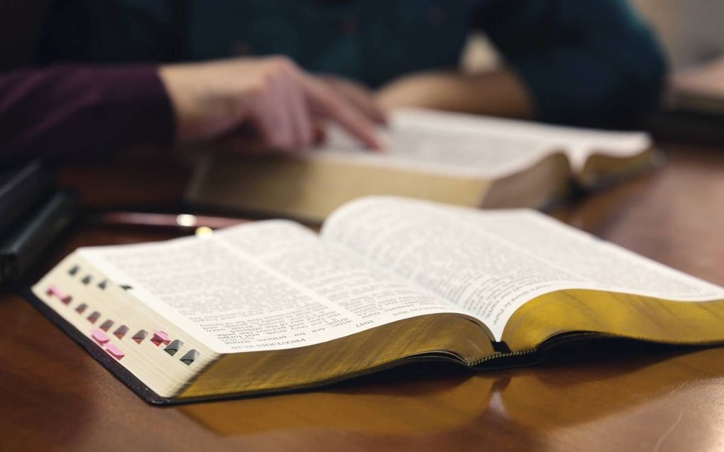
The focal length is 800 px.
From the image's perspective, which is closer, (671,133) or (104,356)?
(104,356)

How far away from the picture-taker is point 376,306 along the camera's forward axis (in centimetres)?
49

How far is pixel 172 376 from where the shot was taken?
1.41 ft

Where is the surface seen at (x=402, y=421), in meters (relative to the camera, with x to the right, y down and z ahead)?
(0.02, 0.10, 0.42)

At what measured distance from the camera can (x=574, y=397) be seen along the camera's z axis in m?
0.46

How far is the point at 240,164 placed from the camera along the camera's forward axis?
90cm

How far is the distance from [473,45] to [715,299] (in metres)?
2.33

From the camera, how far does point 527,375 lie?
1.58 ft

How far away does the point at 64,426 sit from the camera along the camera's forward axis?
1.34 feet

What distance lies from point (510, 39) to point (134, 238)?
106 cm

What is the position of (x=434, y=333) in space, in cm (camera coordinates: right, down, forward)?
(4, 6, 47)

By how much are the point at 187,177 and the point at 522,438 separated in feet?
2.16

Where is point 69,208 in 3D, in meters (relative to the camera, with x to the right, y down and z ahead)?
(-0.27, -0.02, 0.74)

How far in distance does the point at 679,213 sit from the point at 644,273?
0.34 metres

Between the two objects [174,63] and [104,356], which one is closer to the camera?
[104,356]

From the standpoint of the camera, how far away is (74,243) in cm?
71

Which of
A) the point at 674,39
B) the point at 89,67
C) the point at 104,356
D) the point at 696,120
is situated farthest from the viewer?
the point at 674,39

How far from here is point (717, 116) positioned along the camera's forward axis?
129cm

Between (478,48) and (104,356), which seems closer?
(104,356)

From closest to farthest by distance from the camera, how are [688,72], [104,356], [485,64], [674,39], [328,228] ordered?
[104,356] → [328,228] → [688,72] → [674,39] → [485,64]

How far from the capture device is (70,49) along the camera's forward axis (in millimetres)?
1246

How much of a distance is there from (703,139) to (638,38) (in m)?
0.26

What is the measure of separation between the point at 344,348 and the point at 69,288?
0.22 metres
